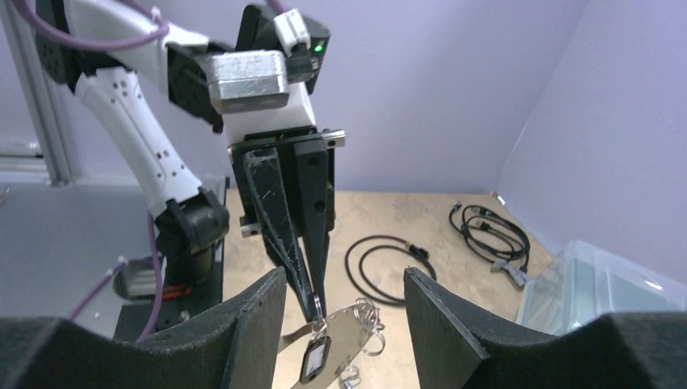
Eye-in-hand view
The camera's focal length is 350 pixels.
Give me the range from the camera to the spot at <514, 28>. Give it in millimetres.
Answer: roughly 760 mm
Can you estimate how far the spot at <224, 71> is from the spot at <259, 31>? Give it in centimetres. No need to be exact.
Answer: roughly 9 cm
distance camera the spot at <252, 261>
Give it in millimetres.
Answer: roughly 604 mm
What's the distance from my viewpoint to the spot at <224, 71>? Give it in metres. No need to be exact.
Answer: roughly 0.18 m
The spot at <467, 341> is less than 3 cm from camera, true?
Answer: no
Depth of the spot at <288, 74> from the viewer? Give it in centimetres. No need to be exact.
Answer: roughly 19 cm
